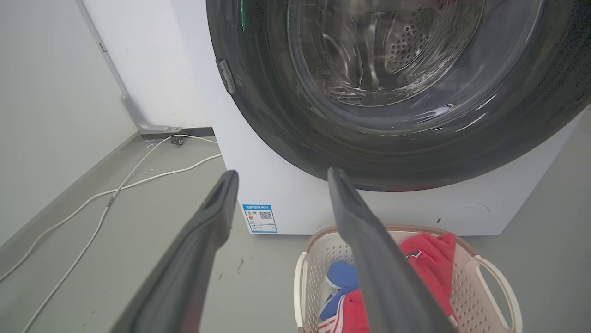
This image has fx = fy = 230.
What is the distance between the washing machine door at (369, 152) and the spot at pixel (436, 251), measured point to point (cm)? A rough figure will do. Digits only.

21

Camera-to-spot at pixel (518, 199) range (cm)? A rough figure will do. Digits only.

44

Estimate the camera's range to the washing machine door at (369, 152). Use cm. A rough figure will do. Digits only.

37

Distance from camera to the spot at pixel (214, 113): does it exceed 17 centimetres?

yes

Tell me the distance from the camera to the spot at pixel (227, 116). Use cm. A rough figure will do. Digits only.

39

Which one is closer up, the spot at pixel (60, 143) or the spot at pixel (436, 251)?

spot at pixel (436, 251)

